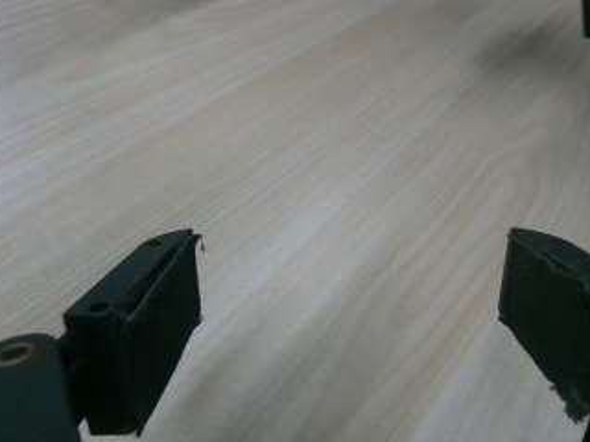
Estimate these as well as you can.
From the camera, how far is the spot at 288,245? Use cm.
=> Maybe 14.7 centimetres.
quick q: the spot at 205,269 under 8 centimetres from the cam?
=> Nope
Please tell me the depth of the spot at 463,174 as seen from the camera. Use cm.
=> That's 18.0 centimetres.
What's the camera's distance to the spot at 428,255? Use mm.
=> 151 millimetres from the camera.
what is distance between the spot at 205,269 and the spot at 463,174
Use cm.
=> Around 12.2 centimetres.
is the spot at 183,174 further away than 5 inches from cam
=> Yep
